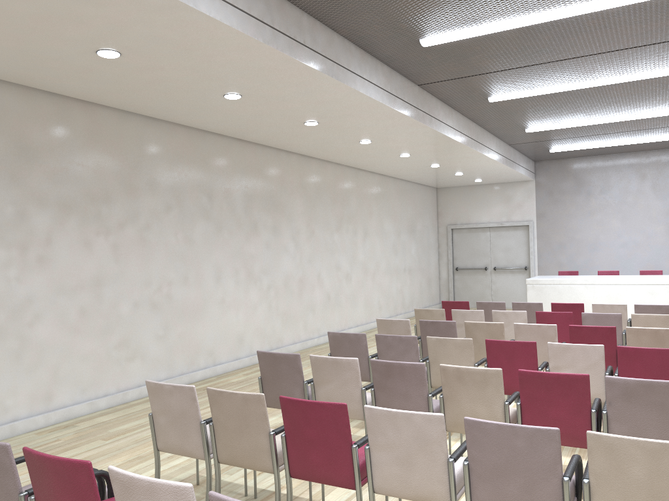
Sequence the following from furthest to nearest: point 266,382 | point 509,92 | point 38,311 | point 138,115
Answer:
point 509,92 > point 138,115 > point 38,311 > point 266,382

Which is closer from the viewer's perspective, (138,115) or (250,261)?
(138,115)

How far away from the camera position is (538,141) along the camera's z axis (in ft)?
41.4

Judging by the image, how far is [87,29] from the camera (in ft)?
14.7

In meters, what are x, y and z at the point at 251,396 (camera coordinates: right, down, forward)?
(-0.50, 0.87, 3.47)

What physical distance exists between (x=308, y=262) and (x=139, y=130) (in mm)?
4270

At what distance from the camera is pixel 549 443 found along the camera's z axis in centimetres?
266

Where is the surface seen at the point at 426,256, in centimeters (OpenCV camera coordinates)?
(256, 14, 1606)

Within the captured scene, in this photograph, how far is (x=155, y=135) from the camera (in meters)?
7.46

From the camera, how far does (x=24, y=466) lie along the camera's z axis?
191 inches

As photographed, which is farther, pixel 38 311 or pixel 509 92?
pixel 509 92

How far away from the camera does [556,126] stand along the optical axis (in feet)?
36.0

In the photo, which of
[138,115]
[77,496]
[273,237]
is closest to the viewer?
[77,496]

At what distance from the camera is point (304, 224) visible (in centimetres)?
1056

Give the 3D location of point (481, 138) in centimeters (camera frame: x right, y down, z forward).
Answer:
(278, -212, 1092)

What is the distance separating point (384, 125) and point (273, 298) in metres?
3.41

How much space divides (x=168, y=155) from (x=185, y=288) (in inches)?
70.6

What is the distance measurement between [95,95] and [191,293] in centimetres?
288

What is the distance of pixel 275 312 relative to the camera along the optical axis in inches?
381

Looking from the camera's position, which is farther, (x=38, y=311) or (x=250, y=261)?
(x=250, y=261)

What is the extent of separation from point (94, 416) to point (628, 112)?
31.3 feet

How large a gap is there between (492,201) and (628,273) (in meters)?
3.92

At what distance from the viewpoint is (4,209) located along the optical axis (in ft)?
18.7
